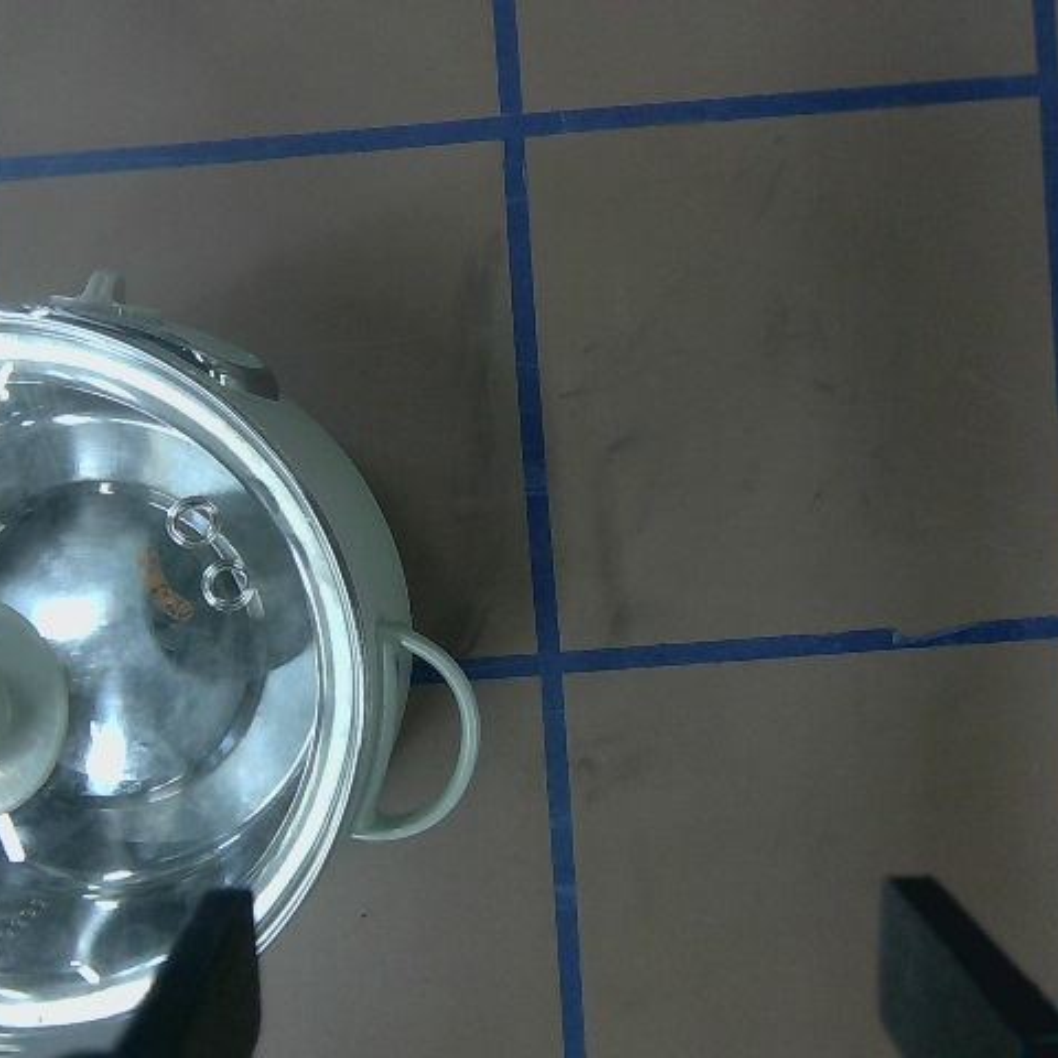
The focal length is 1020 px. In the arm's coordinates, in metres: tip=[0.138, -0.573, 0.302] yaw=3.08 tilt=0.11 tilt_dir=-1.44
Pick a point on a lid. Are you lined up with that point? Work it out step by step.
Lid: pixel (62, 508)
Going straight down, the gripper lands at: (527, 667)
Gap right in the picture ≈ -0.168 m
Gap up in the picture ≈ 0.071 m
Picture right, in the arm's axes = (cos(yaw), sin(yaw)) = (cos(3.08), sin(3.08)) = (-0.998, 0.062)
Picture up, in the arm's axes = (-sin(yaw), cos(yaw)) = (-0.062, -0.998)
Move = gap right · picture right + gap up · picture up = -0.168 · (-0.998, 0.062) + 0.071 · (-0.062, -0.998) = (0.163, -0.081) m
New position = tip + move = (0.138, -0.573) + (0.163, -0.081) = (0.301, -0.654) m
Length of the move = √(0.163² + (-0.081)²) = 0.182 m
Lined up (within 0.02 m)? 0.182 ≥ 0.02, so no
